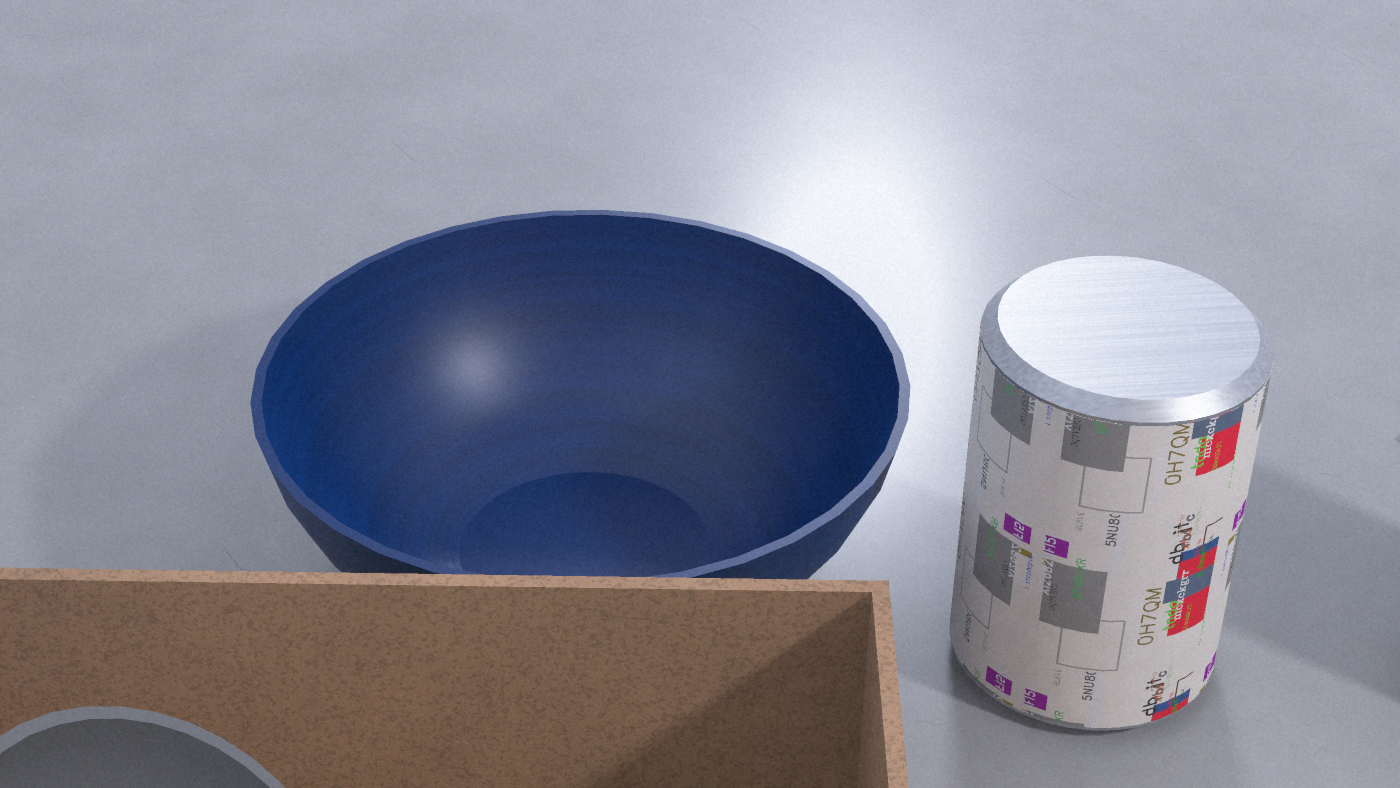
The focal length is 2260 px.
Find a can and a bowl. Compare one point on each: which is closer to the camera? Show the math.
Can: at (1105, 488), depth ≈ 55.8 cm
Bowl: at (582, 403), depth ≈ 70.5 cm
Depths: 55.8 < 70.5
Closer: can
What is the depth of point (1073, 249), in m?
0.812
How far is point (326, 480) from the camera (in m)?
0.645
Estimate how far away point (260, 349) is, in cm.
75.3
